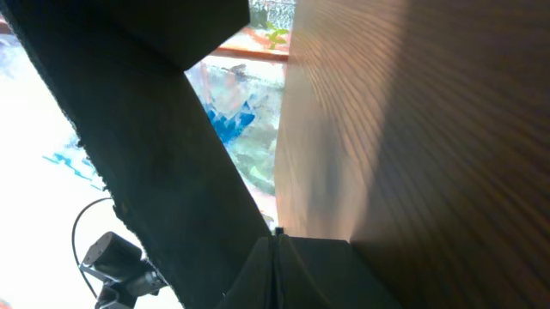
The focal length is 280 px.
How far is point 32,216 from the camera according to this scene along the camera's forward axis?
1204 millimetres

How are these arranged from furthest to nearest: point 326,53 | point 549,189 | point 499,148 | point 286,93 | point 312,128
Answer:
point 286,93, point 312,128, point 326,53, point 499,148, point 549,189

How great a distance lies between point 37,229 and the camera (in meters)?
1.245

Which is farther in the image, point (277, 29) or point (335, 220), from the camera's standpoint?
point (277, 29)

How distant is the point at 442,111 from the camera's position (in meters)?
0.159

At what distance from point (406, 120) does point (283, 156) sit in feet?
2.020

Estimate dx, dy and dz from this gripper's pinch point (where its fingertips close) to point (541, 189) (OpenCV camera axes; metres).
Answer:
(0.101, -0.021, 0.009)

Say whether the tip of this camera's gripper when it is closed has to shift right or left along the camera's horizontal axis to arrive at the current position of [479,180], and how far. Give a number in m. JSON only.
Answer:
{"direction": "right", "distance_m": 0.098}

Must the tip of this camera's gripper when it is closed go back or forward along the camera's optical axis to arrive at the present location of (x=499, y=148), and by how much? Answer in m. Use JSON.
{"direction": "forward", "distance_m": 0.027}

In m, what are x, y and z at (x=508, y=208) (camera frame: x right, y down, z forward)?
(0.099, 0.023, 0.116)

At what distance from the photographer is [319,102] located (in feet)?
1.437

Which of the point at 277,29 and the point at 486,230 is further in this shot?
the point at 277,29

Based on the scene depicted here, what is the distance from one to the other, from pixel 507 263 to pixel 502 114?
2.49 inches

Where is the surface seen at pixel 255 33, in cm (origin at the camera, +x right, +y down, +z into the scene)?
(-5.0, -35.7, 82.5)

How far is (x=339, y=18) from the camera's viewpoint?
362mm

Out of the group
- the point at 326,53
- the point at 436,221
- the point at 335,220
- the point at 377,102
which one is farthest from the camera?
the point at 326,53

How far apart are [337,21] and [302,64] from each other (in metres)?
0.225

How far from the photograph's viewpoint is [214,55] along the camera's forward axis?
2.817 ft

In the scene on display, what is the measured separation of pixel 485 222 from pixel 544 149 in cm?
4.1

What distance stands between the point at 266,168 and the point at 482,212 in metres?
0.989

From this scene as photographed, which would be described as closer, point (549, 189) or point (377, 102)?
point (549, 189)

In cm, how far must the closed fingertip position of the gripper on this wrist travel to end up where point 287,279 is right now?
3.0

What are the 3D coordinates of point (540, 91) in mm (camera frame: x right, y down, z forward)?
(103, -24, 107)

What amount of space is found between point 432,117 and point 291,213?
0.473m

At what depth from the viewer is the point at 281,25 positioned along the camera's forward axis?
815mm

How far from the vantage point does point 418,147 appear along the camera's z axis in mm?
180

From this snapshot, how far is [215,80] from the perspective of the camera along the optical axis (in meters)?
0.903
